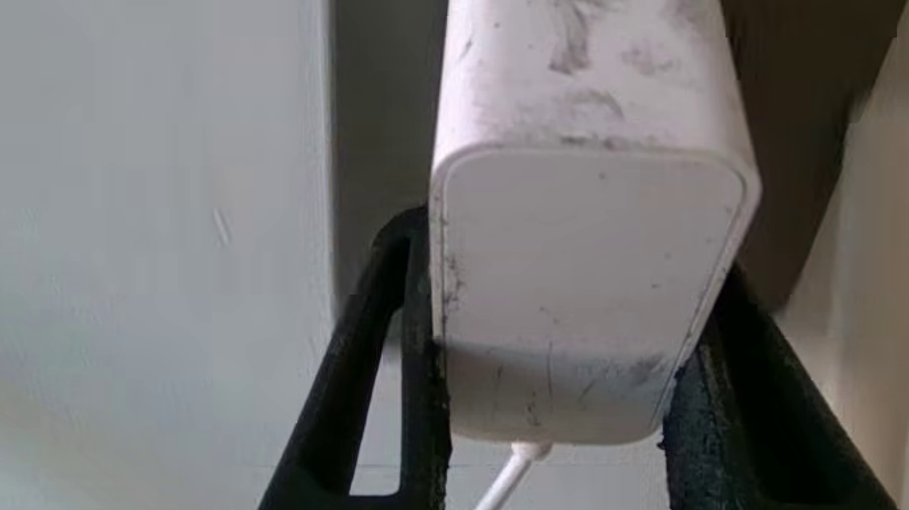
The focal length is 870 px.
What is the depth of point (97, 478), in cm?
20.8
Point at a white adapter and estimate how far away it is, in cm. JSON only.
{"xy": [596, 184], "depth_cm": 8.4}
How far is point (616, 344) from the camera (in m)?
0.100
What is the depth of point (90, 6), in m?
0.137
